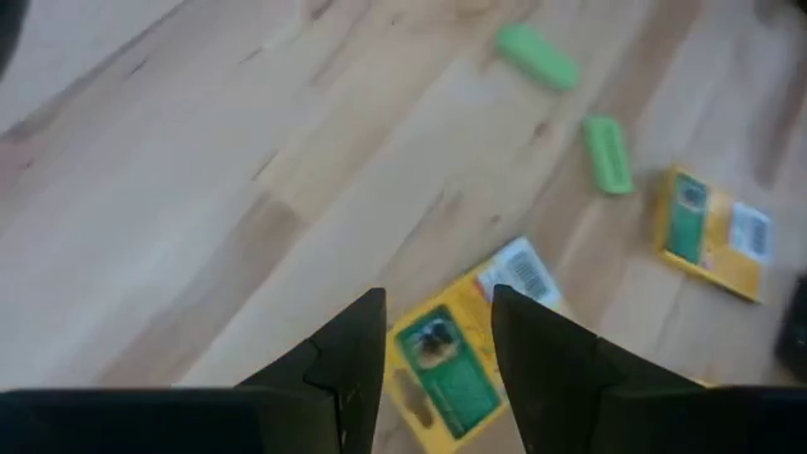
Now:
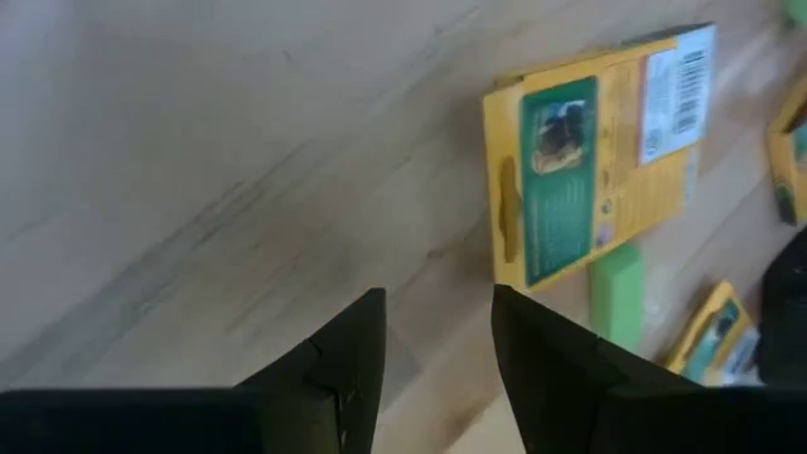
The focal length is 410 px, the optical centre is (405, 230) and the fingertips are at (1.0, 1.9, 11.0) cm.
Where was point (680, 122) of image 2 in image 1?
[538, 293]
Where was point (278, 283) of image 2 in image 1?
out of view
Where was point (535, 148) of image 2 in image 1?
[417, 355]
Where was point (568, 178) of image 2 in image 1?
[452, 363]
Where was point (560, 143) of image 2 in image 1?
[435, 346]
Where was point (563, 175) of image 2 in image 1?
[447, 363]
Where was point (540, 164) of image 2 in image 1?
[426, 362]
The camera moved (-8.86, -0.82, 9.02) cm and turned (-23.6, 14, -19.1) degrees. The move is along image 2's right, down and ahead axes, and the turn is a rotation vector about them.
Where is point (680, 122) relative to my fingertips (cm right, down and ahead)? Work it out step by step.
Same point in image 1: (538, 293)
Lens distortion: small
With the camera's turn undone = (538, 293) rotated by (23.6, -14, 19.1) degrees = (436, 147)
Shift in x = 436 − 680 = -244 px
Pixels from centre = 436 − 405 = 31 px
Depth = (focal length × move right − pixels from centre × move ahead) / shift = (410 × (-8.86) − 31 × 9.02) / (-244) = (-3632.6 − 279.62) / (-244) = -3912.22 / (-244) = 16.0 cm
Right of the camera ≈ 10.9 cm
Down from the camera ≈ -4.3 cm
From the fingertips = (right, down, depth) − fingertips = (10.9, -4.3, 16.0) − (1.0, 1.9, 11.0) = (9.9, -6.2, 5.0) cm
Would closing now pinch that exact spot? no
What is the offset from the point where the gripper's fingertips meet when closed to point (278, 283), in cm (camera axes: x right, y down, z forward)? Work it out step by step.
Same point in image 1: out of view, so can't triangulate
Depth ≈ 10.1 cm
Right of the camera = (x − centre x) × depth / focal length = (278 − 405) × 10.1 / 410 = -3.1 cm
Down from the camera = (y − centre y) × depth / focal length = (283 − 230) × 10.1 / 410 = 1.3 cm
From the fingertips = (right, down, depth) − fingertips = (-3.1, 1.3, 10.1) − (1.0, 1.9, 11.0) = (-4.1, -0.6, -0.9) cm
Would closing now pinch that exact spot? maybe
